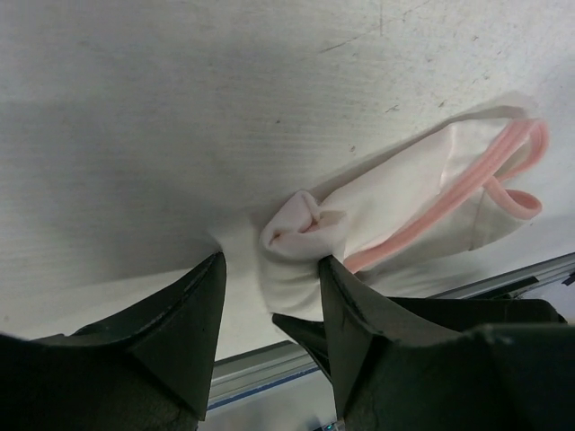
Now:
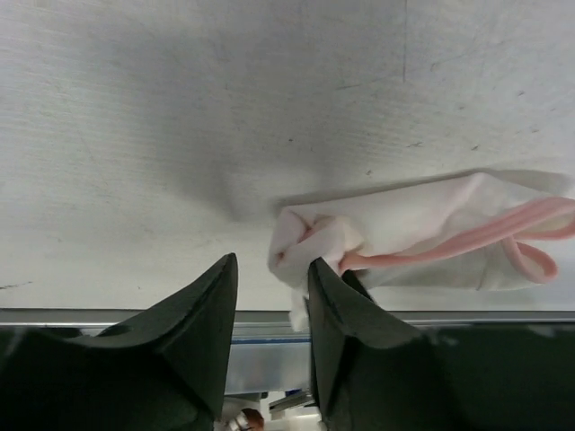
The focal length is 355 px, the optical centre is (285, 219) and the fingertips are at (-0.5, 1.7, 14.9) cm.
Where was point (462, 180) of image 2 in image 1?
[440, 132]
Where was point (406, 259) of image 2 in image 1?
[405, 235]
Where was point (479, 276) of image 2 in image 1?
[469, 233]
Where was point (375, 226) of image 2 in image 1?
[372, 208]
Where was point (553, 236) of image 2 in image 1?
[521, 168]
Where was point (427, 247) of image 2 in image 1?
[422, 213]
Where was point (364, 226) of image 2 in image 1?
[362, 212]
